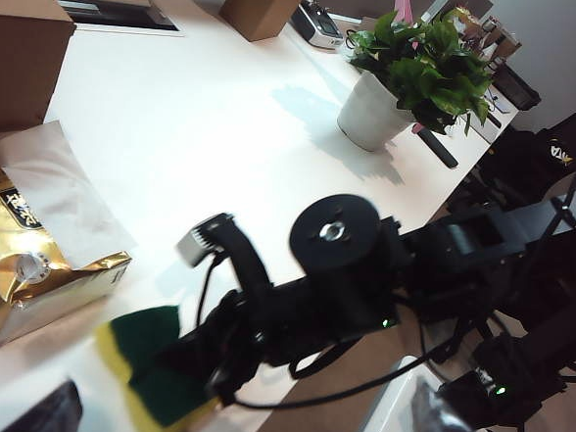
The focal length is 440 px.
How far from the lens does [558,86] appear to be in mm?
3235

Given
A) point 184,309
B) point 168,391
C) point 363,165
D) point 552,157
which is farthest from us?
point 552,157

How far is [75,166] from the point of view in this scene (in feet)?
1.295

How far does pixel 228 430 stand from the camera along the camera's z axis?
1.248 ft

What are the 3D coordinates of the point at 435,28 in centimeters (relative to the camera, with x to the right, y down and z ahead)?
(27.4, -34.8, 83.4)

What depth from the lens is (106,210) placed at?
392 mm

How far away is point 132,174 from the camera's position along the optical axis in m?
0.510

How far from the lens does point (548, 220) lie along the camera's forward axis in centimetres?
32.0

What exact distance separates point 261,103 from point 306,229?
571 mm

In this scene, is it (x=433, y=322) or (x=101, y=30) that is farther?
(x=101, y=30)

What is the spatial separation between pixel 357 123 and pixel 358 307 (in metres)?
0.694

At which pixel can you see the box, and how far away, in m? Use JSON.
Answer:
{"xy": [7, 51], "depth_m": 0.304}

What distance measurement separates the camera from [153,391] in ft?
1.156

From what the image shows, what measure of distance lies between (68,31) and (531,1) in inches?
141.08

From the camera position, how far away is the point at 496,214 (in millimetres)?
324

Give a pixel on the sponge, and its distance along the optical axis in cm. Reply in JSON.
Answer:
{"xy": [158, 374], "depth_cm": 35.8}

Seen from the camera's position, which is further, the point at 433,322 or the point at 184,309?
the point at 184,309

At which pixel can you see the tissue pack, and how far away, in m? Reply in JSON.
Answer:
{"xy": [34, 267], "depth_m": 0.308}

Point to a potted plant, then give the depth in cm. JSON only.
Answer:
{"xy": [388, 101], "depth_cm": 86.0}

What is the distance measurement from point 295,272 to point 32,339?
306mm

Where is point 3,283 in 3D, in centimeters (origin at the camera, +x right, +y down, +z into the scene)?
(-19.0, 4.5, 29.8)
